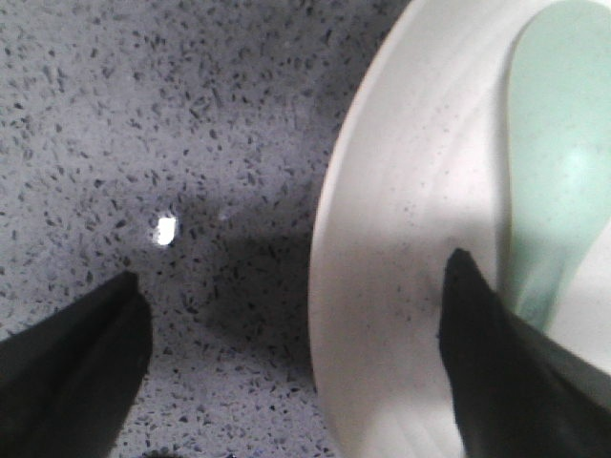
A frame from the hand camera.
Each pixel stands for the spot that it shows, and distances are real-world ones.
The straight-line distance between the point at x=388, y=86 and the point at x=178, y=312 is 8.8 centimetres.
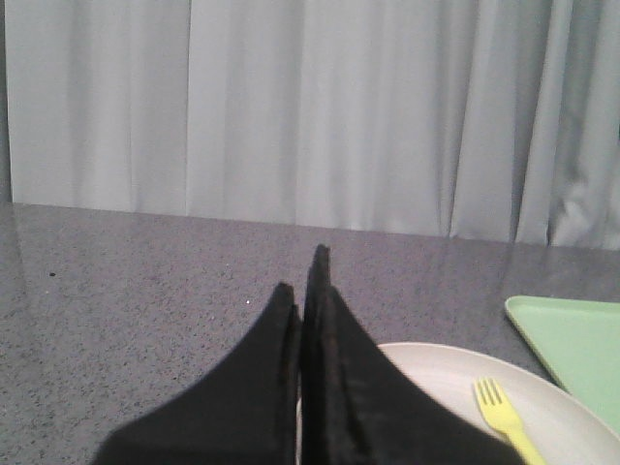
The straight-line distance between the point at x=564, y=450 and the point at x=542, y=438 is 1.5 centimetres.
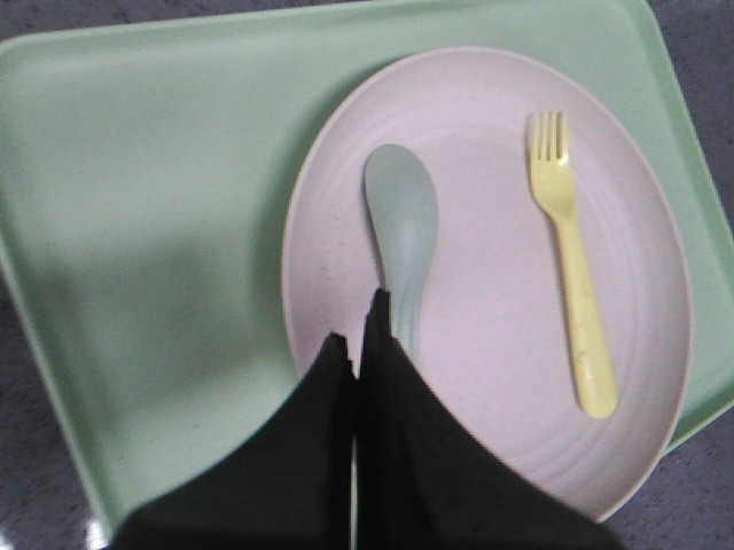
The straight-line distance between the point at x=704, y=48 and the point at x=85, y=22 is 39.8 centimetres.
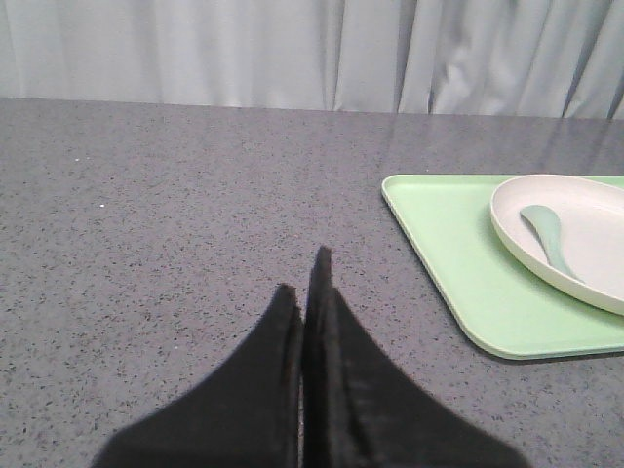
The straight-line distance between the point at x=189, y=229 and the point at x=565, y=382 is 33.0 centimetres.
